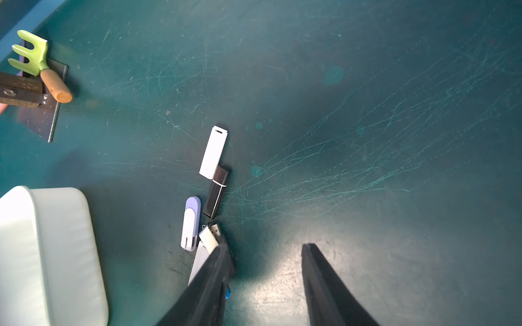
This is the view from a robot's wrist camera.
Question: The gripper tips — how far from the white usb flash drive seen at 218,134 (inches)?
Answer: Roughly 5.9 in

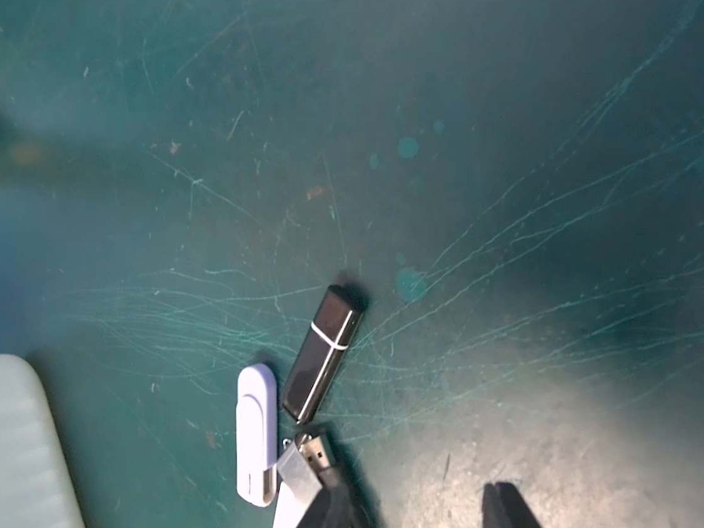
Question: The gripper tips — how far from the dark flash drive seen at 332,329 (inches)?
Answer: Roughly 3.3 in

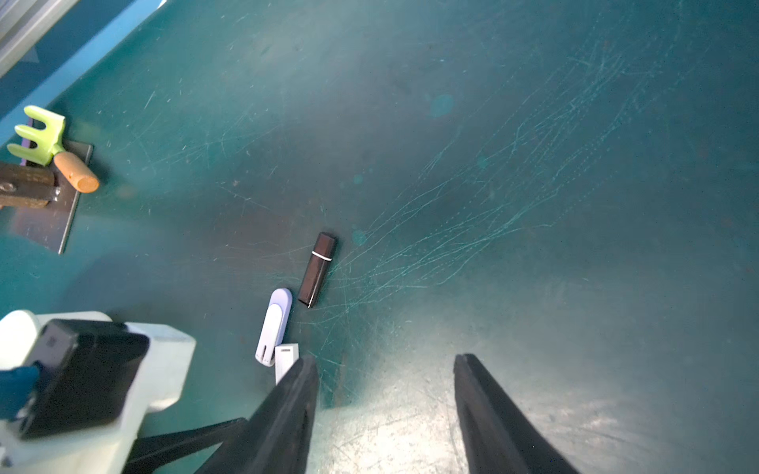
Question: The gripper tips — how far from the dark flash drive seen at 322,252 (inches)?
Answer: Roughly 5.5 in

